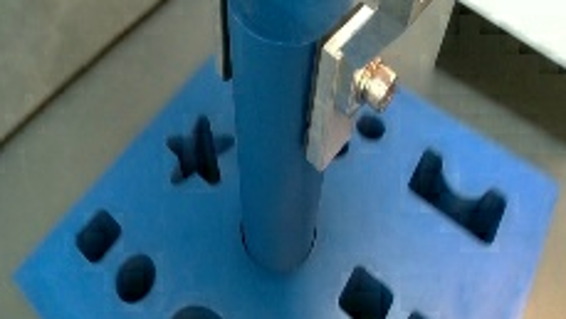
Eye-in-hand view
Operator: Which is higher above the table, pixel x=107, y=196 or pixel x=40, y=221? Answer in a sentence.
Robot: It's pixel x=107, y=196.
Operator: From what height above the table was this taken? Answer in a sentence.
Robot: The camera is at 0.243 m.
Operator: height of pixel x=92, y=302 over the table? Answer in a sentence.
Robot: Its height is 0.049 m.
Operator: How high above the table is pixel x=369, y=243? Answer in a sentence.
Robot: It's 0.049 m up.
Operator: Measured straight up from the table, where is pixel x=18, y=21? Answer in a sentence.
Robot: Its height is 0.045 m.
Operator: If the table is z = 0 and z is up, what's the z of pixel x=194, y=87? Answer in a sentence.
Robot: It's 0.048 m up.
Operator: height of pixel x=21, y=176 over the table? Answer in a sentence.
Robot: Its height is 0.000 m.
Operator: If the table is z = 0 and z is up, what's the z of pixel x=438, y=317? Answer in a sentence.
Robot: Its height is 0.050 m.
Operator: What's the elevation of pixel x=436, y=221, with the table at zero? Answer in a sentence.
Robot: It's 0.050 m up.
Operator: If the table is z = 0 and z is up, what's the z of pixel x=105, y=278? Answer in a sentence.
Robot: It's 0.049 m up.
